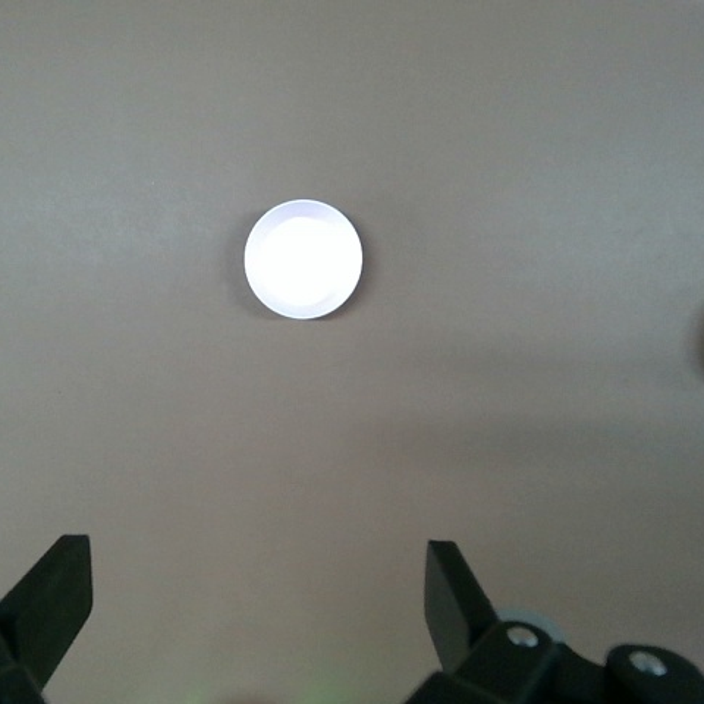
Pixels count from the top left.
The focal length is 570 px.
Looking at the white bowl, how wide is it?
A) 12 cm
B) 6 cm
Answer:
A
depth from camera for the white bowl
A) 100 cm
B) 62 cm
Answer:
B
